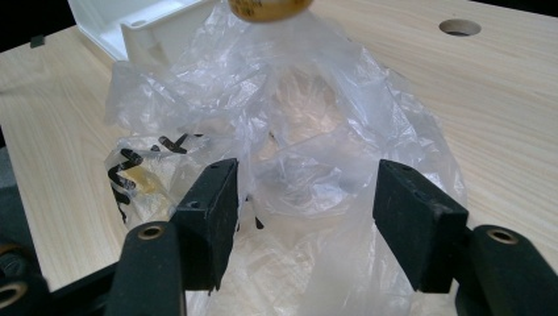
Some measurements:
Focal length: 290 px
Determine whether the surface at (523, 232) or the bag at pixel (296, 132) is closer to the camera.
The surface at (523, 232)
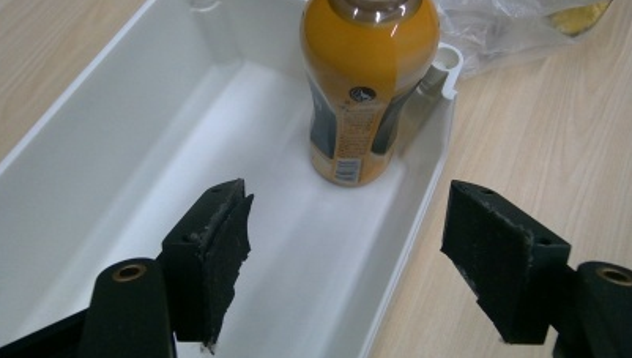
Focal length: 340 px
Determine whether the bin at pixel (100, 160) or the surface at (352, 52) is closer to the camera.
The surface at (352, 52)
